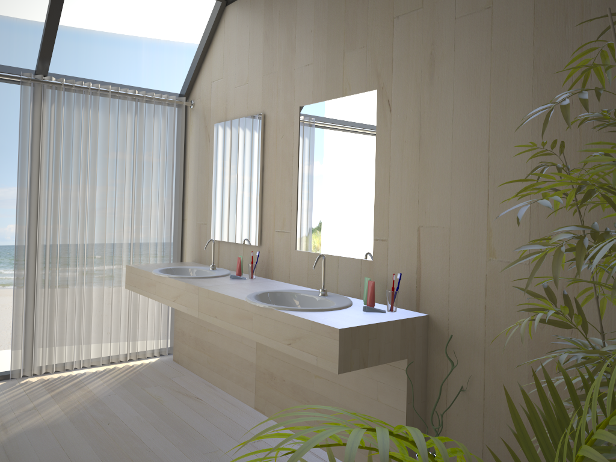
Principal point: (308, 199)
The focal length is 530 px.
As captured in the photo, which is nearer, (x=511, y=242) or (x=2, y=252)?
(x=511, y=242)

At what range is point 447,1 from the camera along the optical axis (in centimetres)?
236

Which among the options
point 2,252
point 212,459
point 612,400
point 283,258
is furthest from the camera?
point 2,252

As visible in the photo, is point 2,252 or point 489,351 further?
point 2,252

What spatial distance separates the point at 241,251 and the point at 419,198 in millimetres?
1613

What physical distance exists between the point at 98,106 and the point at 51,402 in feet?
6.64

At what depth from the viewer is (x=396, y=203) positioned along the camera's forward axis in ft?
8.39

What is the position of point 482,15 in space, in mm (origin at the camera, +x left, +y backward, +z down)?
(-726, -2212, -761)

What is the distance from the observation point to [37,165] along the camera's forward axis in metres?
3.66

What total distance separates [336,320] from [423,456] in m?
1.69

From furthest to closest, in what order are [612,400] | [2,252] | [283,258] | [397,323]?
[2,252] → [283,258] → [397,323] → [612,400]

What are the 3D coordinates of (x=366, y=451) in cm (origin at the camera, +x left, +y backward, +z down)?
(-27, -248, 118)

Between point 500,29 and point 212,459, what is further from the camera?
point 212,459

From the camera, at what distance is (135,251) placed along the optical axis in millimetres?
4119

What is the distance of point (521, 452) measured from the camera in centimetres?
202

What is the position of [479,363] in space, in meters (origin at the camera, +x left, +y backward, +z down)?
(-0.70, -2.17, 0.67)

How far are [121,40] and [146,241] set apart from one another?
11029 mm

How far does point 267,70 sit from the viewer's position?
3.50m

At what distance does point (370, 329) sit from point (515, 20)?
1354mm

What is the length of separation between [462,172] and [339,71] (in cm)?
100

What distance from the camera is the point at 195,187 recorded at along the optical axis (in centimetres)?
429

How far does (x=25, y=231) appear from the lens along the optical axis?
11.8 ft

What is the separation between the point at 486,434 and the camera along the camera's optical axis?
2.14 metres
